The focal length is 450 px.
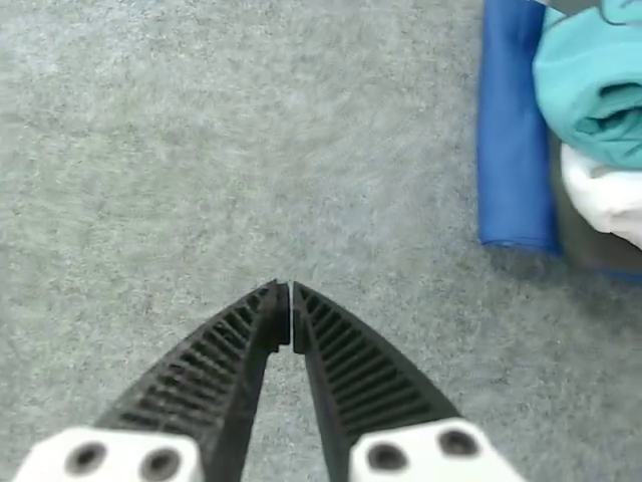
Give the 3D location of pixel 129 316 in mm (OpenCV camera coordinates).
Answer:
(-92, 40, 228)

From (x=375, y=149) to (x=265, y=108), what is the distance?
0.065 meters

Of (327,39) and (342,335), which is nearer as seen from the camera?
(342,335)

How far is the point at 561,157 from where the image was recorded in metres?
0.199

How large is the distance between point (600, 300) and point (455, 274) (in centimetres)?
7.0

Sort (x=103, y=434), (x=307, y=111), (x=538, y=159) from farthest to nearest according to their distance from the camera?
(x=307, y=111)
(x=538, y=159)
(x=103, y=434)

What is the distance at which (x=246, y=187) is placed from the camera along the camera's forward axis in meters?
0.241

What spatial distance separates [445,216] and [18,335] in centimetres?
22.3

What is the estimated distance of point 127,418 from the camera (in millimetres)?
83

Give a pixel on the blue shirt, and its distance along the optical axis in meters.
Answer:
(515, 131), 0.219 meters

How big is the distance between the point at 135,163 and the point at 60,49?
86 millimetres

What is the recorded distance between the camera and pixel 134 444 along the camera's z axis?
75 millimetres

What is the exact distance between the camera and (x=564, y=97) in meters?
0.175

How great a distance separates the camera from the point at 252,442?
0.214m

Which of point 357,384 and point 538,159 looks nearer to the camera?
point 357,384

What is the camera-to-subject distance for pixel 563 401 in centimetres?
21.3

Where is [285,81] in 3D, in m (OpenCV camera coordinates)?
(-0.016, -0.085, 0.254)

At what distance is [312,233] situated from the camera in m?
0.234
